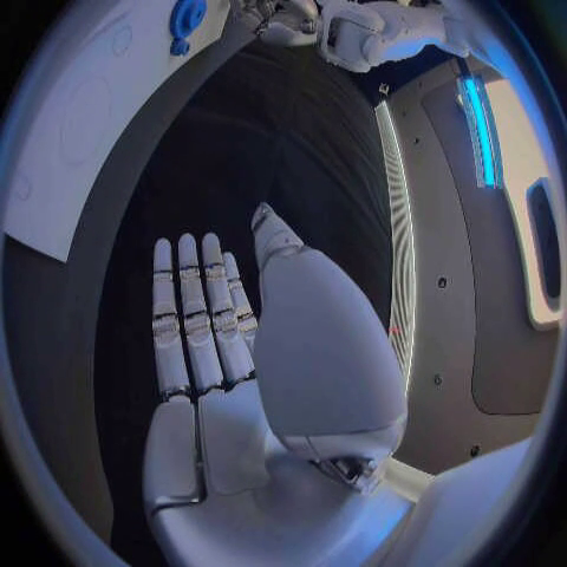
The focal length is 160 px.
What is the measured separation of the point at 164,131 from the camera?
192 millimetres
